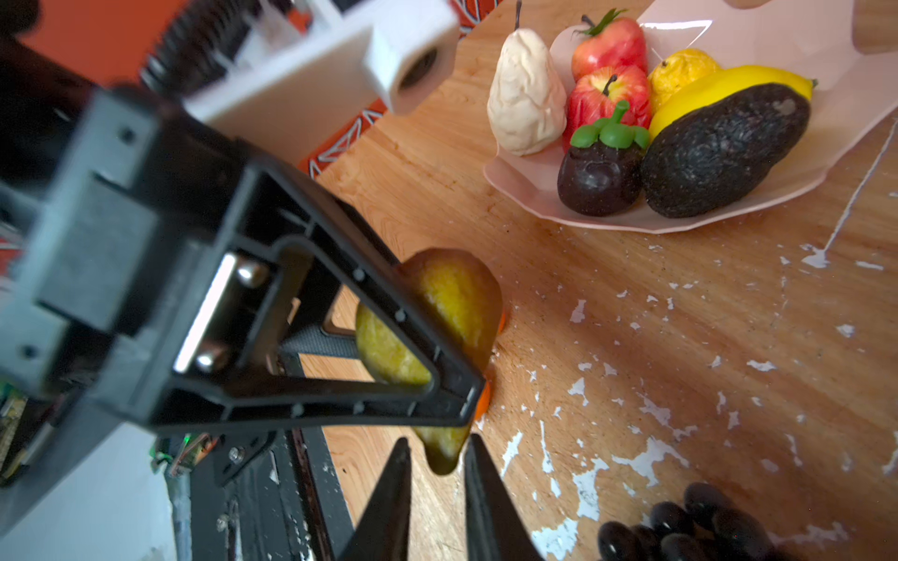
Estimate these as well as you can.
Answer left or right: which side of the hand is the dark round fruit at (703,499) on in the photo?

right

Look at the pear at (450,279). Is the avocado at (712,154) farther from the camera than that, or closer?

farther

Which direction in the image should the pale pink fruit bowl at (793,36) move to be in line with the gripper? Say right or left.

left

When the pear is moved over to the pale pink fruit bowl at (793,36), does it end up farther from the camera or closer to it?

farther

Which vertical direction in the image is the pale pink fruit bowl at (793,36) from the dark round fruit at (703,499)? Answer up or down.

up

